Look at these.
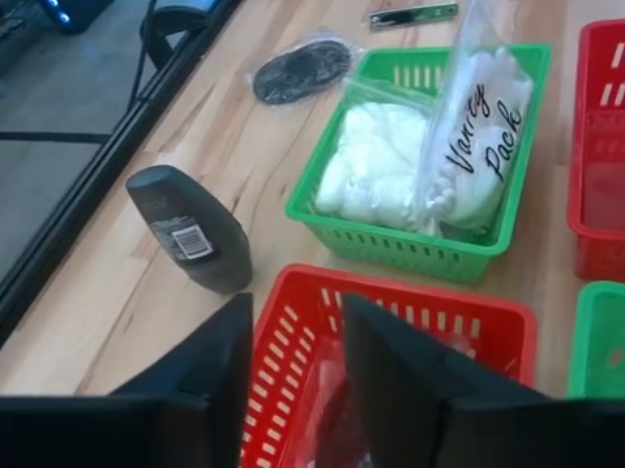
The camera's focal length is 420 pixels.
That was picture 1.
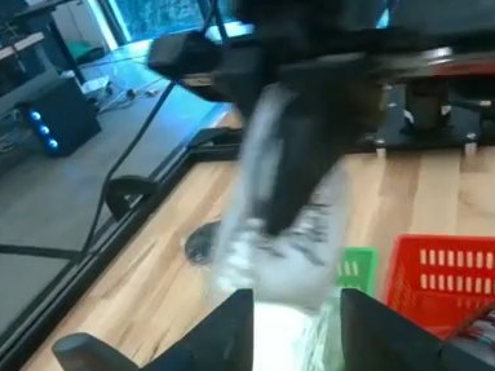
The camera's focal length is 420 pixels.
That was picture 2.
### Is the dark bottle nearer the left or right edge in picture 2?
right

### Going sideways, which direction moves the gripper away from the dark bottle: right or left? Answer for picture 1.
right

